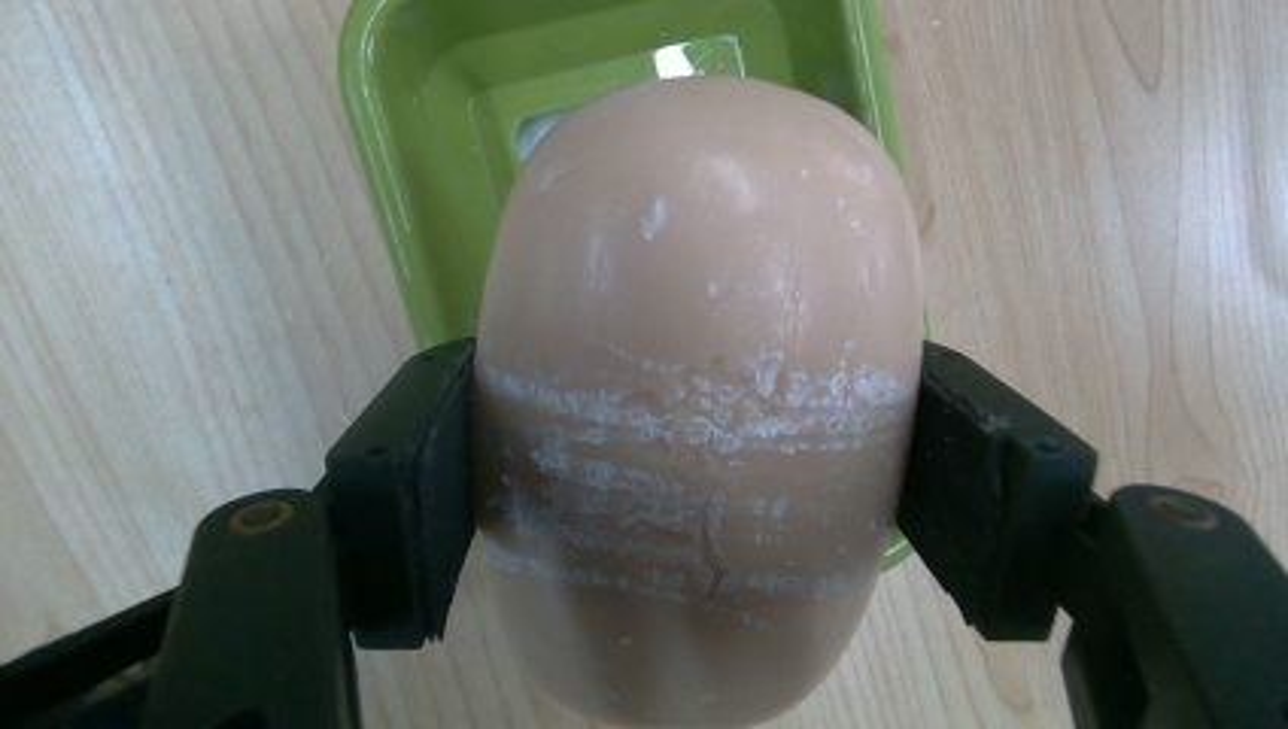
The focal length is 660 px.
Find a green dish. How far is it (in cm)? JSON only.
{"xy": [466, 71], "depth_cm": 13.4}
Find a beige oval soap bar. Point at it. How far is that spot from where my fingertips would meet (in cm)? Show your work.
Where the fingertips would meet: at (695, 402), depth ≈ 11.2 cm
Beige oval soap bar: at (700, 362), depth ≈ 7.3 cm
Forward = object depth - fingertip depth = 7.3 - 11.2 = -3.9 cm
Right of the fingertips ≈ -0.3 cm
Down from the fingertips ≈ -0.7 cm
Total distance = √(forward² + right² + down²) = √((-3.9)² + (-0.3)² + (-0.7)²) = 4.0 cm
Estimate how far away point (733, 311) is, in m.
0.072
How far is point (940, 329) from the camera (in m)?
0.161
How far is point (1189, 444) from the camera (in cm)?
17.1
